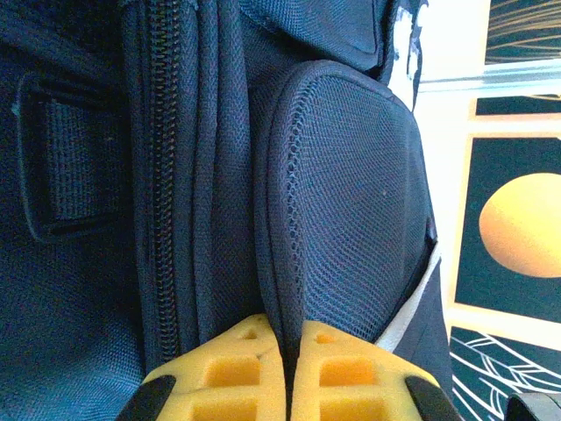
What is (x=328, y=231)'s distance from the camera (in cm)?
11.0

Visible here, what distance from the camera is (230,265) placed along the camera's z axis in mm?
92

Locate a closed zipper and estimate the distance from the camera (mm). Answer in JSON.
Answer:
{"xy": [161, 176], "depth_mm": 85}

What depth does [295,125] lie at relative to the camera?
3.78 inches

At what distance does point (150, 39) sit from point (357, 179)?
8.3cm

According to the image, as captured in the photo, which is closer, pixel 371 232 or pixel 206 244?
pixel 206 244

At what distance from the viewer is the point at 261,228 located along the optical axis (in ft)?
0.293

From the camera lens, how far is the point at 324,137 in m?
0.111

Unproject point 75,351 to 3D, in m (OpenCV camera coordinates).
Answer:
(-0.054, 0.037, 0.091)

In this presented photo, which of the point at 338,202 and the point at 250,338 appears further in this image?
the point at 338,202

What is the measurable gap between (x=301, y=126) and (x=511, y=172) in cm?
66.0

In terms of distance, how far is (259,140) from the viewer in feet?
0.305

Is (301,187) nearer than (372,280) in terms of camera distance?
Yes

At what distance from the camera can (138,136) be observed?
0.086 meters

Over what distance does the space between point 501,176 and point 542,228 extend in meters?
0.109

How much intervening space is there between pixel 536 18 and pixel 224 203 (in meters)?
0.614

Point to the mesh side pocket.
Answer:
[351,193]

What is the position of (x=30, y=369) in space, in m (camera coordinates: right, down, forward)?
(-0.062, 0.039, 0.086)

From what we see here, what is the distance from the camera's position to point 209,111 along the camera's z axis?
0.278 ft
